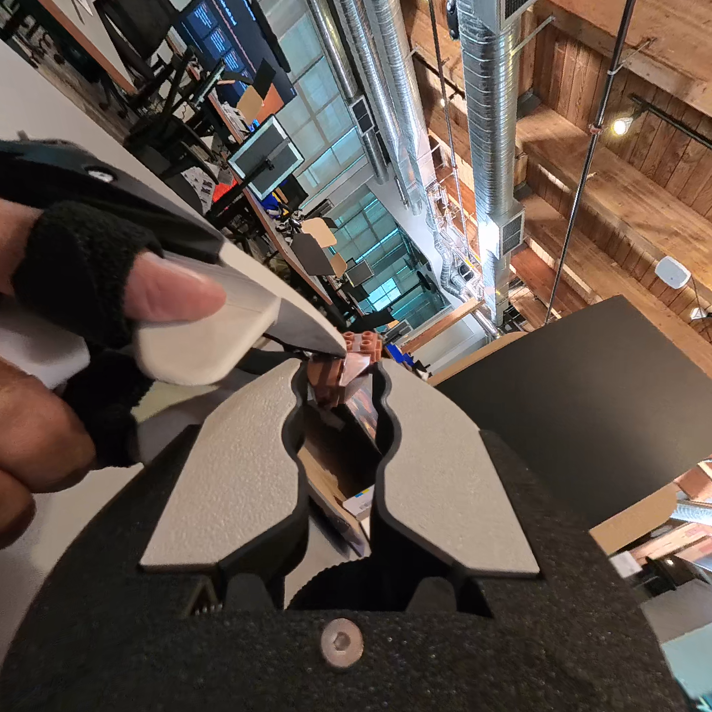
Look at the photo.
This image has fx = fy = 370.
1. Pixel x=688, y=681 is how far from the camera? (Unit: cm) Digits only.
440.4
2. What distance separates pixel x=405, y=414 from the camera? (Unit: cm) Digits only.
10.0
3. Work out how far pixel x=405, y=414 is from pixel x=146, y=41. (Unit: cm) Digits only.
506.4
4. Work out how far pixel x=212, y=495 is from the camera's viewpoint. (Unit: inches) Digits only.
2.8
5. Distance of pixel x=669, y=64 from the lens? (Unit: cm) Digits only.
229.4
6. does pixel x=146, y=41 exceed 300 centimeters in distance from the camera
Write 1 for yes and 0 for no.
1
